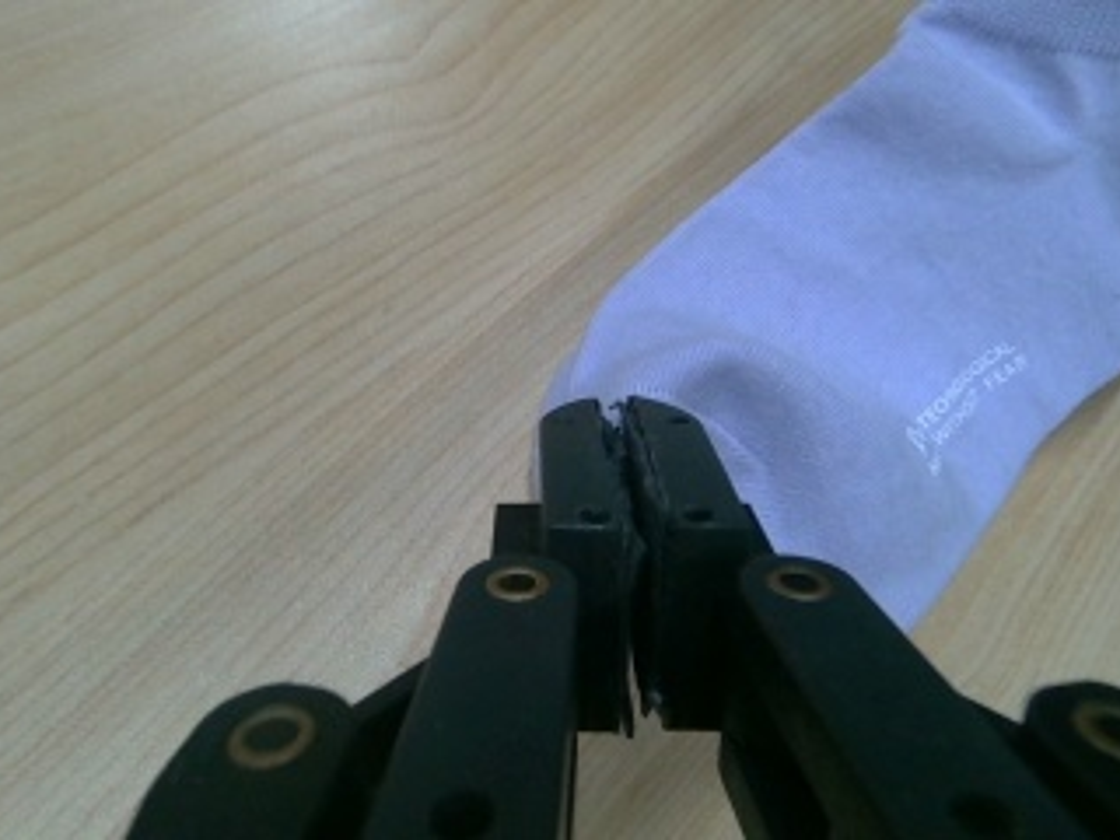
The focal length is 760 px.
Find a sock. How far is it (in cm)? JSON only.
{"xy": [960, 253], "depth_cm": 15.5}
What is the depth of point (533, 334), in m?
0.170
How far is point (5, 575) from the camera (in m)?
0.136
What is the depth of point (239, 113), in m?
0.190
